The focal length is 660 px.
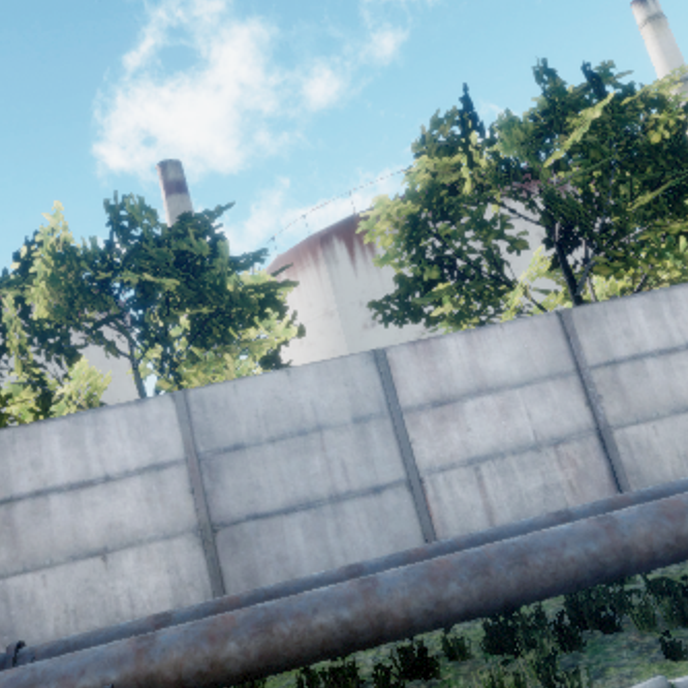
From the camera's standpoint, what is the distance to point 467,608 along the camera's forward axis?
6.15 metres

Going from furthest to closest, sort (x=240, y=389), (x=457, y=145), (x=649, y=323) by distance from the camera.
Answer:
(x=457, y=145)
(x=649, y=323)
(x=240, y=389)

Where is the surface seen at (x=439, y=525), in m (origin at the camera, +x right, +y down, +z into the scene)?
(1.22, 2.45, 9.31)

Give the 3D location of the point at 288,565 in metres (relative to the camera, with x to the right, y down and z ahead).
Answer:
(-0.79, 2.89, 8.76)

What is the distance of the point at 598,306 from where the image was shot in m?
10.5

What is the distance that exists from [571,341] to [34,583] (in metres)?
8.15

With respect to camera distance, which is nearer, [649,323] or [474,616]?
[474,616]

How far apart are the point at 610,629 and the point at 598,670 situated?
97 cm

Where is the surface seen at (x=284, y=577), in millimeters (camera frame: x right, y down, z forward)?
(-839, 3043, 8723)

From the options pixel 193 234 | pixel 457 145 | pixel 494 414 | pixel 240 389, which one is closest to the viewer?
pixel 240 389

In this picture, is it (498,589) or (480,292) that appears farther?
(480,292)

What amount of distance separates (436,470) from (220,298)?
5.77m

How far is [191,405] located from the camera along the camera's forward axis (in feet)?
29.2

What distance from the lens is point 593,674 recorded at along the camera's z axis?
256 inches

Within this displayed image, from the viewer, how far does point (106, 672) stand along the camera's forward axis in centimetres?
537

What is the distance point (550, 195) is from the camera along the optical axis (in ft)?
42.1

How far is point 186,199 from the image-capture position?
7204cm

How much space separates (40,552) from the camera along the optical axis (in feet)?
26.5

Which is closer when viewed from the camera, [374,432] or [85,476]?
[85,476]

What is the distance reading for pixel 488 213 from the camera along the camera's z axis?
81.1m

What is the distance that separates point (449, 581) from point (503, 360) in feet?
14.8

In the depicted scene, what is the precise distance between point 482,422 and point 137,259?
23.2 ft

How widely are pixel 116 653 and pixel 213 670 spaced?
2.75 ft
